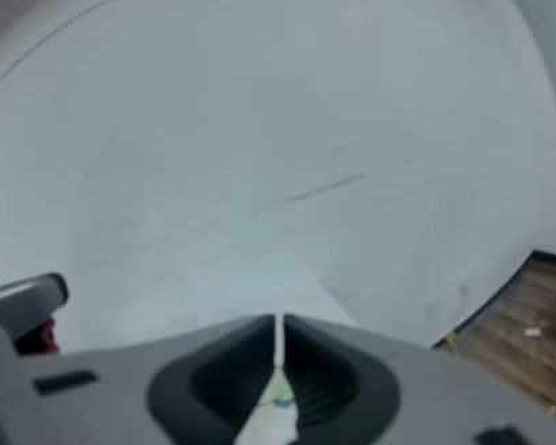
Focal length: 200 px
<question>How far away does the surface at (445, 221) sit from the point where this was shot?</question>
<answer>Relative to the camera, the surface at (445, 221) sits at a depth of 0.747 m.</answer>
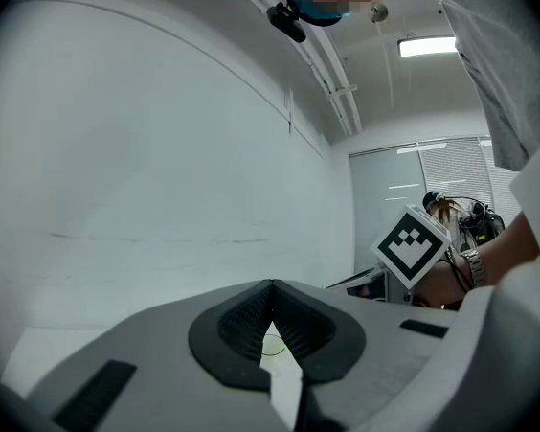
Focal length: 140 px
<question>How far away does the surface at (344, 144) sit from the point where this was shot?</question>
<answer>Relative to the camera, the surface at (344, 144) sits at a depth of 2.057 m.</answer>
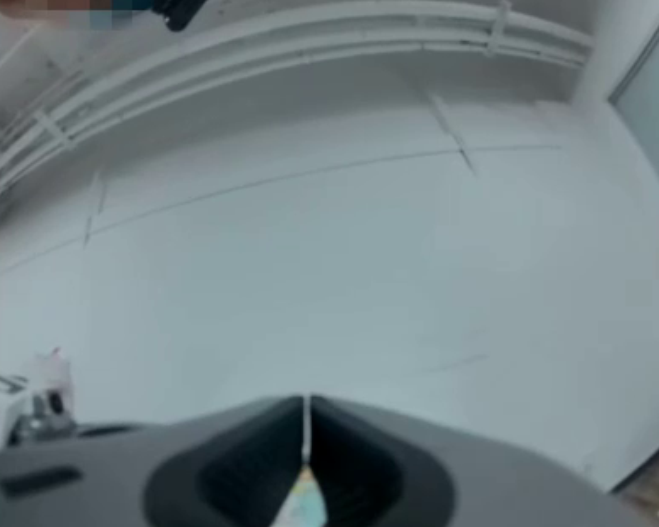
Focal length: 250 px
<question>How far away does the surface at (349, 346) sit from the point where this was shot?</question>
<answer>Relative to the camera, the surface at (349, 346) sits at a depth of 1.021 m.</answer>
